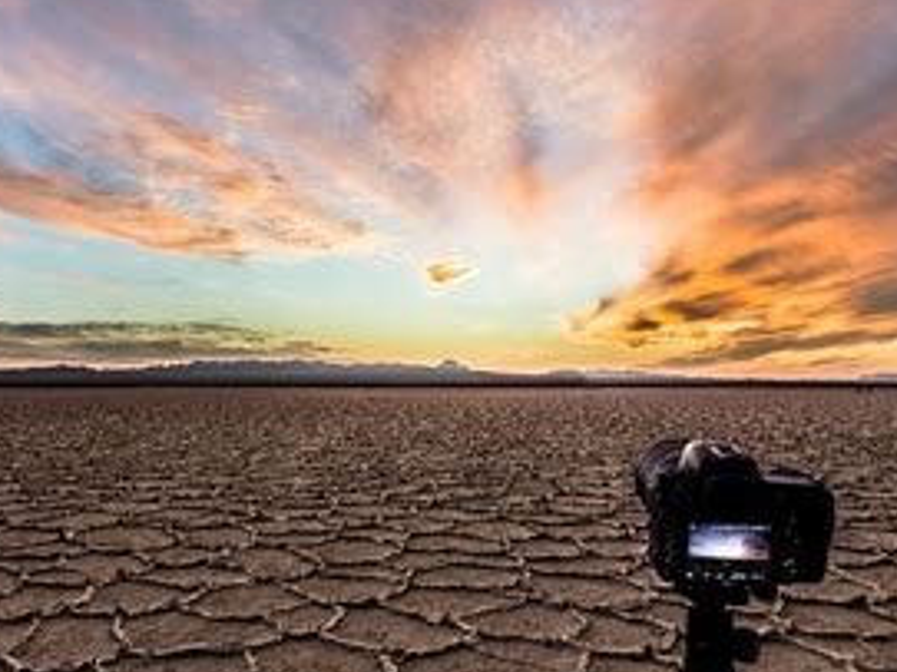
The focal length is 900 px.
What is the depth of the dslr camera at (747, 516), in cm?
100.9
